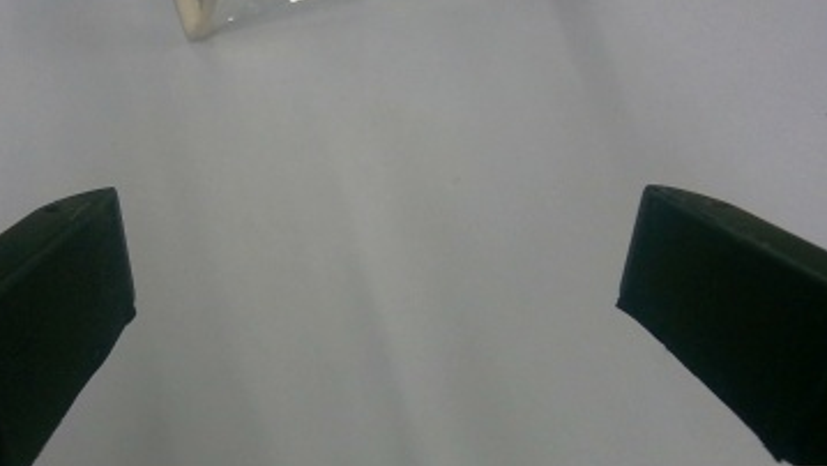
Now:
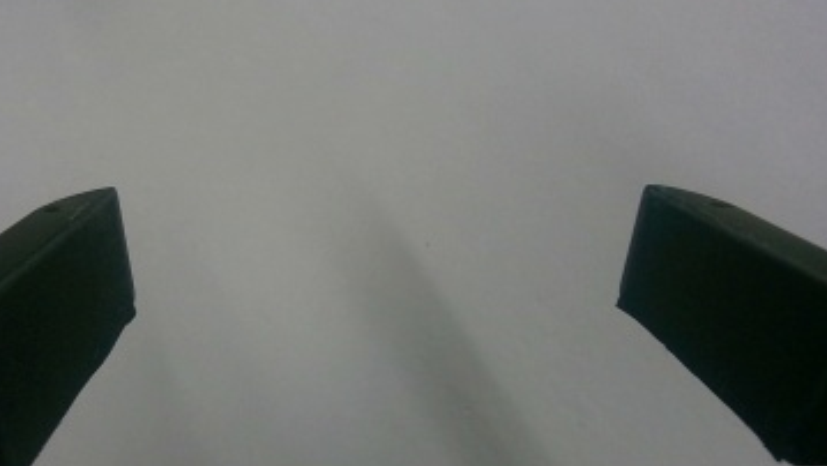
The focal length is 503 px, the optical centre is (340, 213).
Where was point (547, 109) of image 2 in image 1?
[567, 390]
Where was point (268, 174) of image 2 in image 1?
[317, 391]
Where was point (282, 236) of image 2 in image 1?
[318, 455]
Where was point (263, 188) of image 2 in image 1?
[311, 404]
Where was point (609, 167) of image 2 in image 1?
[600, 461]
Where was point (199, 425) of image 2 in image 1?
out of view
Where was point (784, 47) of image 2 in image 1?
hidden
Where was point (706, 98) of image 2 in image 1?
[701, 415]
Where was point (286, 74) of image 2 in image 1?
[353, 290]
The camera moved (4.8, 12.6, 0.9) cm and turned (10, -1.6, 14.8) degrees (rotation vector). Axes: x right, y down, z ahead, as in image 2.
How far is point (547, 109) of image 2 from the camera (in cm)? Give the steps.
In image 1: (567, 390)
Lens distortion: small
Without the rotation = (567, 390) rotated by (-10, 1.6, -14.8) degrees = (654, 425)
Parallax in y = 425 - 109 = 316 px
Pixels from centre = 425 - 213 = 212 px
Depth = (focal length * move down - pixels from centre * move ahead) / parallax = (503 * 12.6 - 212 * 0.9) / 316 = (6337.8 - 190.8) / 316 = 6147 / 316 = 19.5 cm
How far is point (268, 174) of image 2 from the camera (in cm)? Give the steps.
In image 1: (317, 391)
Lens distortion: small
Without the rotation = (317, 391) rotated by (-10, 1.6, -14.8) degrees = (392, 495)
Parallax in y = 495 - 174 = 321 px
Pixels from centre = 495 - 213 = 282 px
Depth = (focal length * move down - pixels from centre * move ahead) / parallax = (503 * 12.6 - 282 * 0.9) / 321 = (6337.8 - 253.8) / 321 = 6084 / 321 = 19.0 cm
